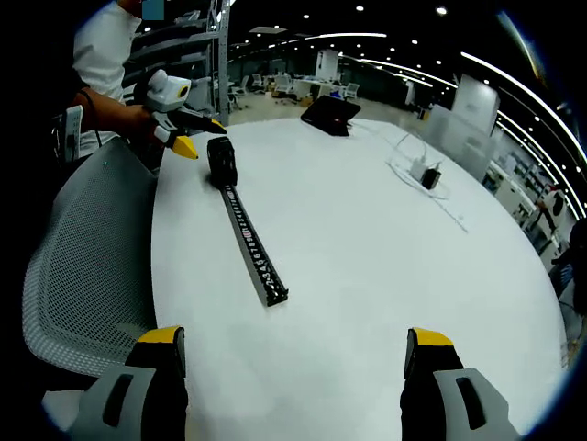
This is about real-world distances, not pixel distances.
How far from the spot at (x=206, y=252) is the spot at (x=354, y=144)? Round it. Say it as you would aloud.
forty-seven centimetres

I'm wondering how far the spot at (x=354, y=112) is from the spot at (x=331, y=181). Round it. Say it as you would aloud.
thirty-seven centimetres

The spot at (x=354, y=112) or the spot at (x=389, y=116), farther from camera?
the spot at (x=389, y=116)

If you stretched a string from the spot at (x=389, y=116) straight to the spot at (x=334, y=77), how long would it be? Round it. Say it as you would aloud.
one hundred seventy-four centimetres

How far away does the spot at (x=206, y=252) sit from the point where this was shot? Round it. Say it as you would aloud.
twenty-three centimetres

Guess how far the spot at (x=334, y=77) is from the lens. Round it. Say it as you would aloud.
three hundred sixty-three centimetres

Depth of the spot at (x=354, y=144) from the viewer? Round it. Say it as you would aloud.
forty-nine centimetres

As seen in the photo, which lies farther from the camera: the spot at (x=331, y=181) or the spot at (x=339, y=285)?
the spot at (x=331, y=181)

